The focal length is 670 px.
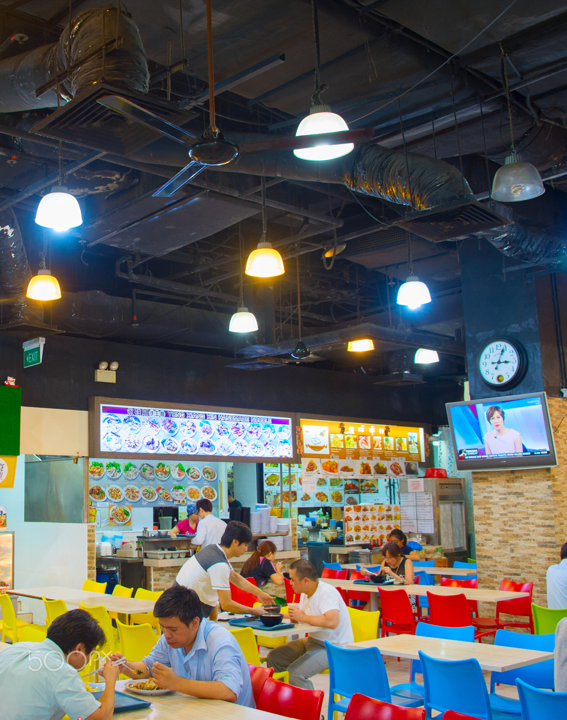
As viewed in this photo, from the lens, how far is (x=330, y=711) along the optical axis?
4.33m

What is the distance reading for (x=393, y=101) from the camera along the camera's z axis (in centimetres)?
555

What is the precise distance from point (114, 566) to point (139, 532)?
0.89 m

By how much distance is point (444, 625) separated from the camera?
6.27 metres

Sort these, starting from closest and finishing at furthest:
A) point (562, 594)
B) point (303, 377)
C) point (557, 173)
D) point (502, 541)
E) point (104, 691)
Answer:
point (104, 691)
point (562, 594)
point (557, 173)
point (502, 541)
point (303, 377)

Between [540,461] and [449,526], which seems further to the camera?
[449,526]

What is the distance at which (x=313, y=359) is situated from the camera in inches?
379

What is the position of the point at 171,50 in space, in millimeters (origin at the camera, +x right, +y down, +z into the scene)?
(-857, -2375, 5145)

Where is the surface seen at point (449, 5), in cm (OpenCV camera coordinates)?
(119, -253, 479)

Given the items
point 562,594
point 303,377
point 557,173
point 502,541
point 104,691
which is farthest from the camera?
point 303,377

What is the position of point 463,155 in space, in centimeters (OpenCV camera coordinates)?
(199, -225, 740)

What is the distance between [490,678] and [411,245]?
532cm

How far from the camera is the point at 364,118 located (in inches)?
228

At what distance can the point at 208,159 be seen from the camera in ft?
11.7

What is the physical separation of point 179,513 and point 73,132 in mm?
8456

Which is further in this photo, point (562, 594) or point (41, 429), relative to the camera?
point (41, 429)

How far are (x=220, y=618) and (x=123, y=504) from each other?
573 cm

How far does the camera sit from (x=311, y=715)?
313 cm

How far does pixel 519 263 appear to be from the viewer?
8367mm

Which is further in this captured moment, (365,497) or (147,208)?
(365,497)

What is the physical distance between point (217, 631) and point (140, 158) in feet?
10.5

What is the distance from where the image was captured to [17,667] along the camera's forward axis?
8.68 feet

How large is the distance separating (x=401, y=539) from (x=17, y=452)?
519cm
